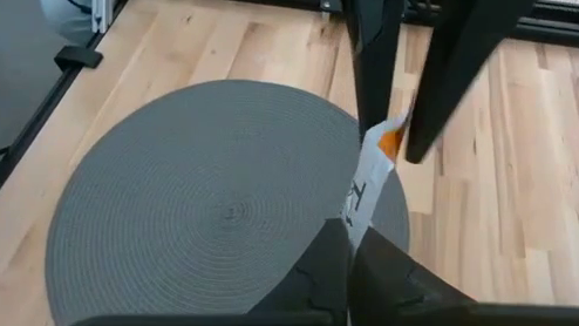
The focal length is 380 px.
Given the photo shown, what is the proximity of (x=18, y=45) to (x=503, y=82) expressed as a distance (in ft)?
6.677

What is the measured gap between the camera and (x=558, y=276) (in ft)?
1.187

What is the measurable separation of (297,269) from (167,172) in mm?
386

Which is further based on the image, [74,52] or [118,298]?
[74,52]

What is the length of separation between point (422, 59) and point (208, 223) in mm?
363

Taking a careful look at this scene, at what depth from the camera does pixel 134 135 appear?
1.514 ft

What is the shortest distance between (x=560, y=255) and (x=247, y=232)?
32.3 cm

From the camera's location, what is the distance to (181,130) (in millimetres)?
463

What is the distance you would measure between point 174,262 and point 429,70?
1.053 feet

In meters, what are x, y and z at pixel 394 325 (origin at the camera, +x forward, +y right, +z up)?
(0.060, 0.017, -0.026)

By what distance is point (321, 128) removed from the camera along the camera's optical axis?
1.513 ft

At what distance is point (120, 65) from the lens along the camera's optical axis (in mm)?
526

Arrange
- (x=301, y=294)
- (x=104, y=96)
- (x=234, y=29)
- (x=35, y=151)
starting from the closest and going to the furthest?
(x=301, y=294), (x=35, y=151), (x=104, y=96), (x=234, y=29)

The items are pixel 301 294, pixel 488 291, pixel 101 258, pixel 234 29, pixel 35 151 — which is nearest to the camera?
pixel 301 294

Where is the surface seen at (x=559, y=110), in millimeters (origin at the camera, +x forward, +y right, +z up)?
(472, 348, 67)

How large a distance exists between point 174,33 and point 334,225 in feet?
1.753

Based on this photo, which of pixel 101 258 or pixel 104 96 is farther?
pixel 104 96

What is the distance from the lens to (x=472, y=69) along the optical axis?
11.9 cm

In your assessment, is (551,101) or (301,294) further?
(551,101)

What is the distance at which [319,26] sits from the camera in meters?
0.563

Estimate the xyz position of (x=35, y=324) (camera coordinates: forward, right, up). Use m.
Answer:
(0.351, -0.231, -0.147)

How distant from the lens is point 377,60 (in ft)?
0.396

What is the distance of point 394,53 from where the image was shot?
0.121 meters
